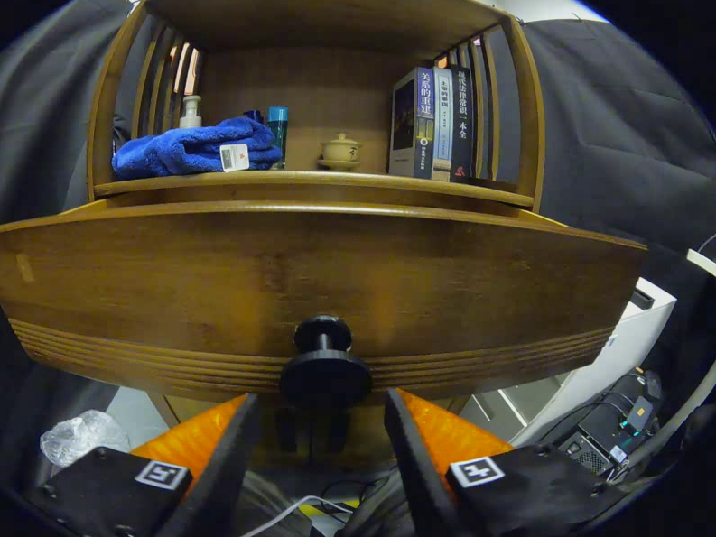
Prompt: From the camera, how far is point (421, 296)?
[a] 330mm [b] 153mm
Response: [b]

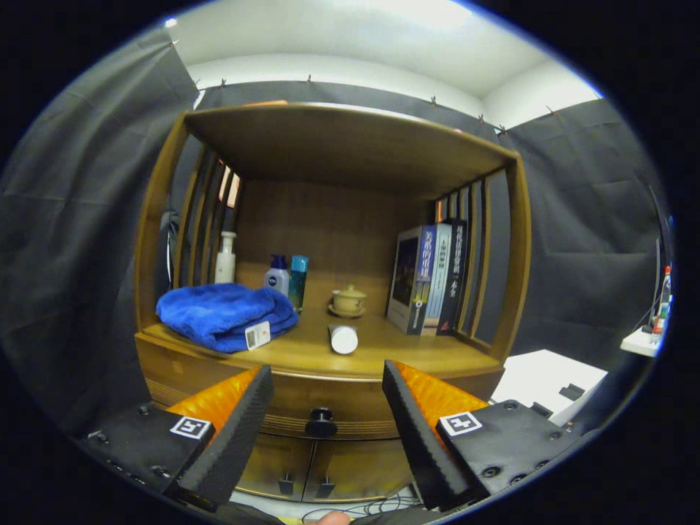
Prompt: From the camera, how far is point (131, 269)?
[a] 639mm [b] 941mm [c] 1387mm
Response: [a]

